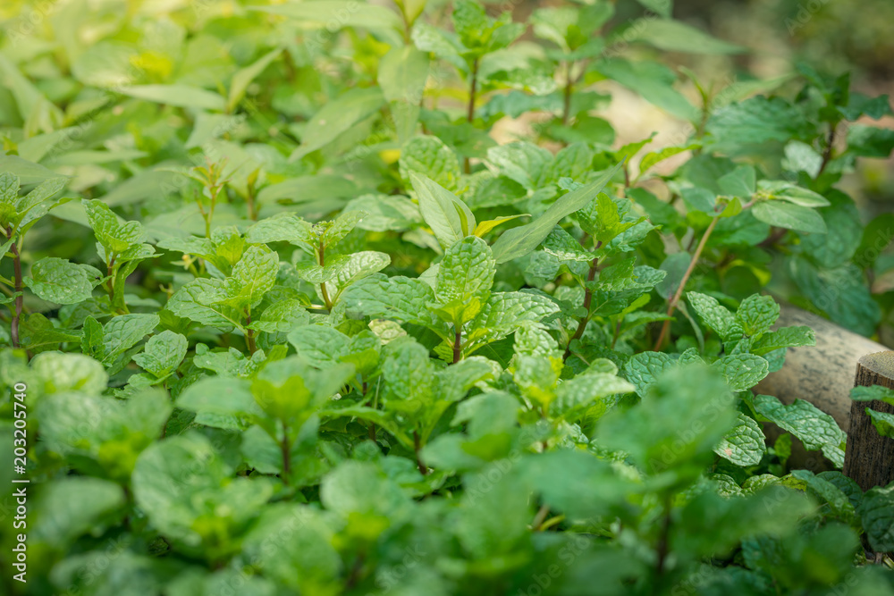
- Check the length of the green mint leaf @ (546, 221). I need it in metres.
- about 0.078 metres
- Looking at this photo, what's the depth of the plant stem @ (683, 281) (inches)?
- about 19.7 inches
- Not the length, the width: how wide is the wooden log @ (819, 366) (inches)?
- about 2.0 inches
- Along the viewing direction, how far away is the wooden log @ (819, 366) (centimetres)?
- about 51.8 centimetres
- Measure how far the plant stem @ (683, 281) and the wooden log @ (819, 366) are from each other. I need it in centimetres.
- about 10.4 centimetres
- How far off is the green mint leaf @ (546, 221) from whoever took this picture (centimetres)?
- about 42.6 centimetres
